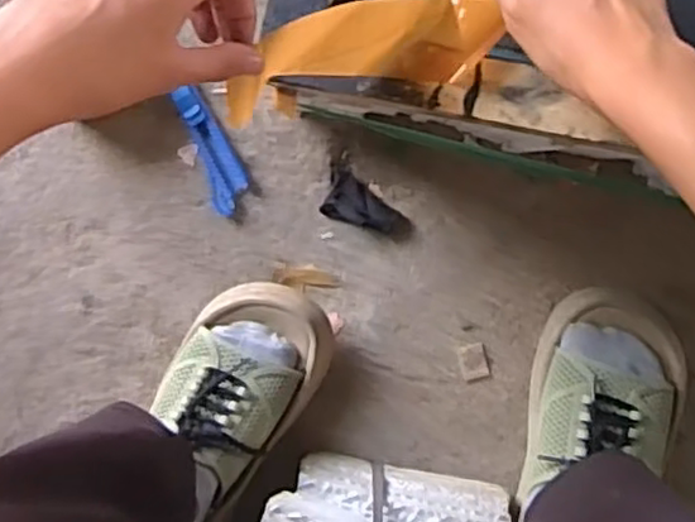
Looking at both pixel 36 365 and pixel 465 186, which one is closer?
pixel 465 186

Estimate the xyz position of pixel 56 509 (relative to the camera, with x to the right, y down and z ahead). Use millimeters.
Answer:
(-123, 105, 345)

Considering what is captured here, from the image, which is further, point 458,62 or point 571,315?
point 571,315

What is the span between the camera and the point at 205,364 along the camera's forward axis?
0.593m

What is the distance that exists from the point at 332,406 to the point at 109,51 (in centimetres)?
39.0

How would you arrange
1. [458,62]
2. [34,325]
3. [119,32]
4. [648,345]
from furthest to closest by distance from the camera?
[34,325] > [648,345] > [458,62] > [119,32]

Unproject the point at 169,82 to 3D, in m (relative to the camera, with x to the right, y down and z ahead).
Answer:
(-0.075, -0.075, 0.339)

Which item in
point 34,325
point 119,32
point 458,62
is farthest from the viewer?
point 34,325

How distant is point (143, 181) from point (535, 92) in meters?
0.334

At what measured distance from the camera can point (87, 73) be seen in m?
0.313

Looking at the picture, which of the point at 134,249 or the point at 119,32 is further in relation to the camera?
the point at 134,249

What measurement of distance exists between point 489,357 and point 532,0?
1.036 feet

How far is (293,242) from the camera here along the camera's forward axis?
644 mm

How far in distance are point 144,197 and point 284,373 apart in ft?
0.602

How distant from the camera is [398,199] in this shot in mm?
637

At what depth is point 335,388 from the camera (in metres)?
0.642

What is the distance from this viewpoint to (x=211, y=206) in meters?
0.641

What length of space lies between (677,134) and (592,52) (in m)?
0.057

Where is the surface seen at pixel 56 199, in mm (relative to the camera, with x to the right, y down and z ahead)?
(-237, -50, 653)

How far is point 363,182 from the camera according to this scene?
2.114ft

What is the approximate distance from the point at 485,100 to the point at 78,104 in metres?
0.226

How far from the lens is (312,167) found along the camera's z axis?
0.638m

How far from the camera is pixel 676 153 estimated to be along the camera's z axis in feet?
1.111
